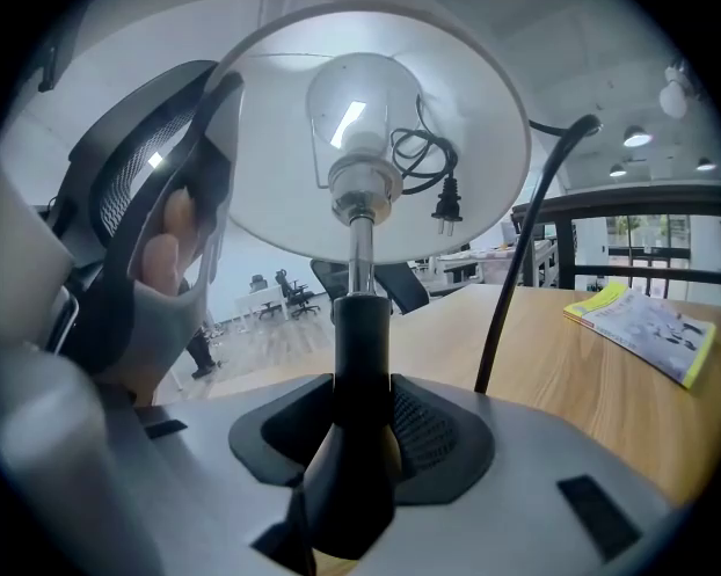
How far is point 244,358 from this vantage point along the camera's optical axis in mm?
2145

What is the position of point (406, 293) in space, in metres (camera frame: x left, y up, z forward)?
(-0.279, -0.035, 1.047)

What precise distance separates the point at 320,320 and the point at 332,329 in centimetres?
67.5

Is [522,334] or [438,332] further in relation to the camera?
[438,332]

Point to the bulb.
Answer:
[354,110]

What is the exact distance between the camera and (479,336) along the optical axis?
278mm

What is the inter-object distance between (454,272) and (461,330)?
3.169 feet

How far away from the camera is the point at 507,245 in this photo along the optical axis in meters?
1.357

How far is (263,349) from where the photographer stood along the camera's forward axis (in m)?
2.365

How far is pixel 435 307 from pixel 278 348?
95.60 inches

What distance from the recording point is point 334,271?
138.3 cm

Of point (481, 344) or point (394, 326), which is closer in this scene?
point (481, 344)

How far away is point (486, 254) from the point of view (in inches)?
52.21

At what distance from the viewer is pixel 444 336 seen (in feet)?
1.028

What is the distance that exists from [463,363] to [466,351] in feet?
0.103

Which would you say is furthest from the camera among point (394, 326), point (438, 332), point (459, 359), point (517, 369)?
point (394, 326)

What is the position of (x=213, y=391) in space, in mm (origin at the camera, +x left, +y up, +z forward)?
(280, -195, 246)

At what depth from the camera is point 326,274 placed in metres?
1.409
